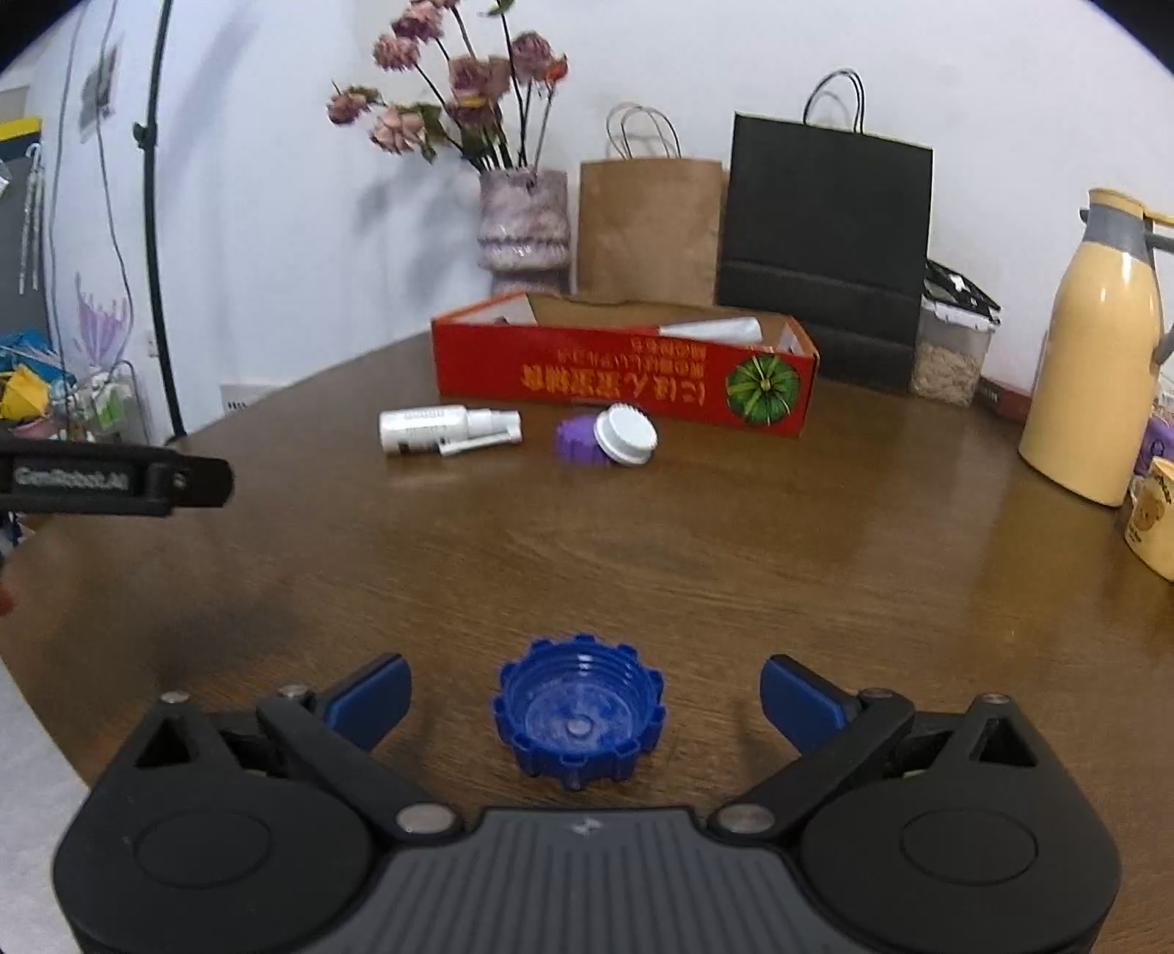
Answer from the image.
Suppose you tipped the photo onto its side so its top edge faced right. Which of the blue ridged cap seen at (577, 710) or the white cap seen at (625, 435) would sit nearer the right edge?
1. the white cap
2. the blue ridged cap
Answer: 1. the white cap
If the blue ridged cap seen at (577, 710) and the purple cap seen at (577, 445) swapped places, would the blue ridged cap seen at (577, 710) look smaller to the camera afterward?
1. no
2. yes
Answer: 2. yes
